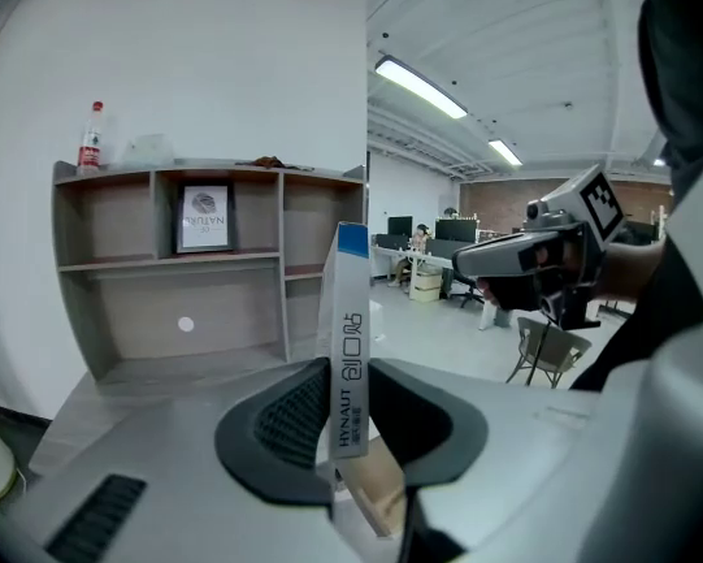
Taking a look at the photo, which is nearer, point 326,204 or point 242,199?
point 242,199

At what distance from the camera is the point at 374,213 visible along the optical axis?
12.745ft

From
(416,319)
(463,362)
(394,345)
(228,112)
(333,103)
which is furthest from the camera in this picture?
(416,319)

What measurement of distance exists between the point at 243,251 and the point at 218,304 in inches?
8.31

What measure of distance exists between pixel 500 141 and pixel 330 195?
3440 mm

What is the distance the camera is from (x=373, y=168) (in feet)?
11.841

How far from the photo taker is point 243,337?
621 millimetres

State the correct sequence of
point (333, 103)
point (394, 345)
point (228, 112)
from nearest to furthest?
1. point (228, 112)
2. point (333, 103)
3. point (394, 345)

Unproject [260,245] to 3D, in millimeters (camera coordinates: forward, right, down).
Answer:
(579, -289, -113)

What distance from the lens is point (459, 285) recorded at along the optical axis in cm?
373.1

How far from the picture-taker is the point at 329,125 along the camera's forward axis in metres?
0.574

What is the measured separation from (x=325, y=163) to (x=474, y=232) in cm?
230.4

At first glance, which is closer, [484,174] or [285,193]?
[285,193]

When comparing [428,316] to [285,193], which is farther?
[428,316]

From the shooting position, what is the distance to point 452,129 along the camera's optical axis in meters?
2.512

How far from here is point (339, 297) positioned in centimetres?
11.1

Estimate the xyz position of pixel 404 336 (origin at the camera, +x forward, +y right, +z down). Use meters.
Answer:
(2.165, 0.599, 0.619)

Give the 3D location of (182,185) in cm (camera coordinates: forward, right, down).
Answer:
(40.2, -47.4, -26.1)

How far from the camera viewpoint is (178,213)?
1.341 ft

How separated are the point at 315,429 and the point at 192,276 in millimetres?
618

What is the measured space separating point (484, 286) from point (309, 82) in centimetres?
82.1

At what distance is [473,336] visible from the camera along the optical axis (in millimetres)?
2110

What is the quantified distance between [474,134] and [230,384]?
13.338 feet
